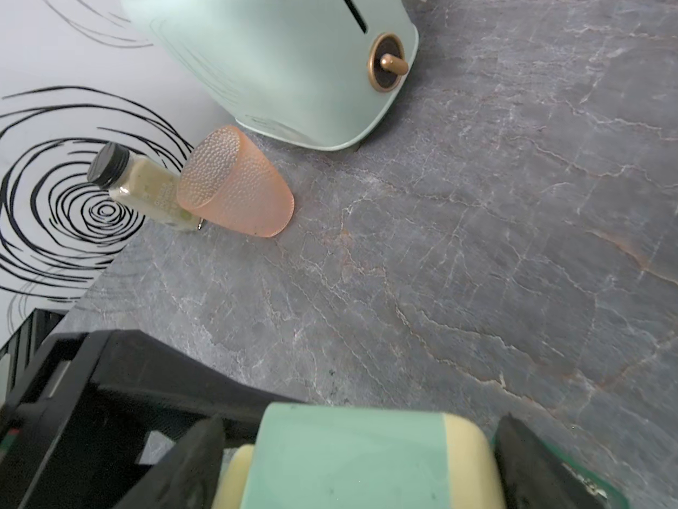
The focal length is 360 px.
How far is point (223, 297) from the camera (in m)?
0.341
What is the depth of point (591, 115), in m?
0.229
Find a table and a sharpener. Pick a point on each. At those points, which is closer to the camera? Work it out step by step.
Table: at (580, 189), depth: about 21.5 cm
Sharpener: at (343, 492), depth: about 8.2 cm
Depths: 8.2 < 21.5
Answer: sharpener
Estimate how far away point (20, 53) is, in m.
0.387
